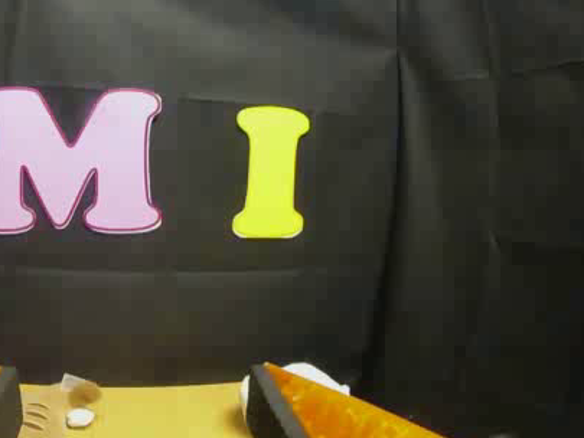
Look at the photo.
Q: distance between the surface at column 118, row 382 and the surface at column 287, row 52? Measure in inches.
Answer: 34.7
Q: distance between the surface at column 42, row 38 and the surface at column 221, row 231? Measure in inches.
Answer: 22.5
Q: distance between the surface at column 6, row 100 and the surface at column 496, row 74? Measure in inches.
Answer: 38.9
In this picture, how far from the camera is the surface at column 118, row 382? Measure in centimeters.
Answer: 87.1
